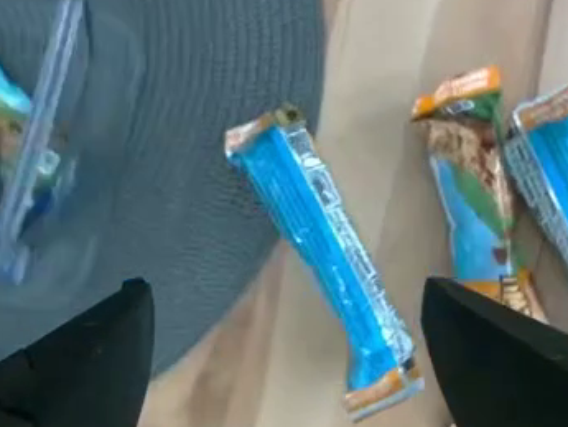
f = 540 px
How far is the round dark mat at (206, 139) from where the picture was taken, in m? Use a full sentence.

The camera is separated from the round dark mat at (206, 139) by 0.244 meters.

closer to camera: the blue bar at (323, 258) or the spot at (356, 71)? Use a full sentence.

When the blue bar at (323, 258) and the spot at (356, 71) are compared by distance to the camera, the closer is the blue bar at (323, 258).

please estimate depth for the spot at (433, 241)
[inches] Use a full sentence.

The camera sees the spot at (433, 241) at a depth of 9.5 inches.

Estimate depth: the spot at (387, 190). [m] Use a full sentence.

Along the camera's viewing axis, the spot at (387, 190) is 0.243 meters out.

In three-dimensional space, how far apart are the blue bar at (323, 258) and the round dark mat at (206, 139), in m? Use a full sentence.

The blue bar at (323, 258) and the round dark mat at (206, 139) are 0.078 meters apart.

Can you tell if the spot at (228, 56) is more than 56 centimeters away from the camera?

Nope

